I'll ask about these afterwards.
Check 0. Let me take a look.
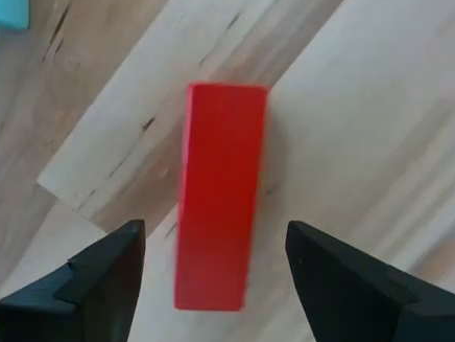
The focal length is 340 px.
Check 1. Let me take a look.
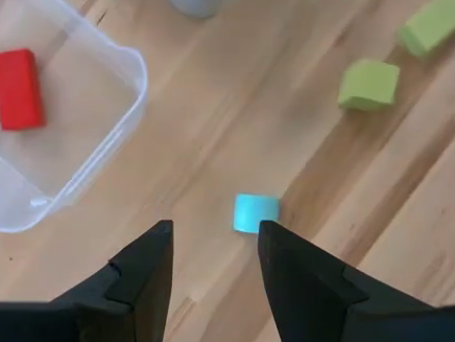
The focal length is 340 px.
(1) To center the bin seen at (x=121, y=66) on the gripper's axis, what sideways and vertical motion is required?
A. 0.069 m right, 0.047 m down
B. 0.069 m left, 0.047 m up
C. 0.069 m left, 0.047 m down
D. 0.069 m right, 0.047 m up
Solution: B
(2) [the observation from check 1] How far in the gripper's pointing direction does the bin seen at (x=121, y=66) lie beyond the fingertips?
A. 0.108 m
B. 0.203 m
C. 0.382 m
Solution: B
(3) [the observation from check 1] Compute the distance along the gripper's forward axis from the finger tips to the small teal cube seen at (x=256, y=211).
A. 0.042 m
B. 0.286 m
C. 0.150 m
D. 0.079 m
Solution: C
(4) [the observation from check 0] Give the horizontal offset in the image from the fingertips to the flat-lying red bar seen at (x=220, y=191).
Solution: 0.001 m left
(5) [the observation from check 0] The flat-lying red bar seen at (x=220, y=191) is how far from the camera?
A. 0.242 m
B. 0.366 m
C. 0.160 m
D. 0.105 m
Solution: D
